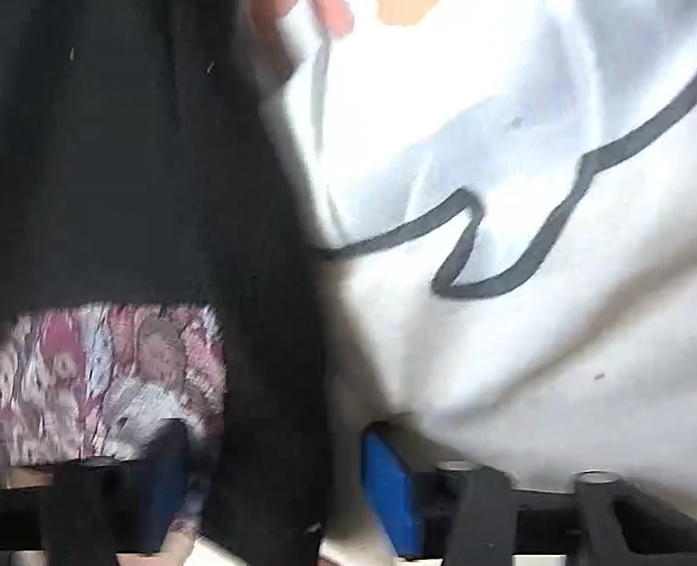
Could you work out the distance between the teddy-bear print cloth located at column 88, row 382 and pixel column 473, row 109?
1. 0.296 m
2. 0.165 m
2. 0.165 m
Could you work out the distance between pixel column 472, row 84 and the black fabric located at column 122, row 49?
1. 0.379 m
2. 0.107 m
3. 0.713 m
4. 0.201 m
2. 0.107 m
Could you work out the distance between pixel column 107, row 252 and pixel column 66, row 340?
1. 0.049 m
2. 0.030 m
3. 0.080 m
1. 0.049 m
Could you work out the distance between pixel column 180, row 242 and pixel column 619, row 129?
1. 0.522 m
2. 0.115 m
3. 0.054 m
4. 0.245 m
2. 0.115 m
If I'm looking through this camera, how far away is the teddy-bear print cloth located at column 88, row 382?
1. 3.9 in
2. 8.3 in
2. 8.3 in
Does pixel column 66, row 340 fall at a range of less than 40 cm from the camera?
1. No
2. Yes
2. Yes
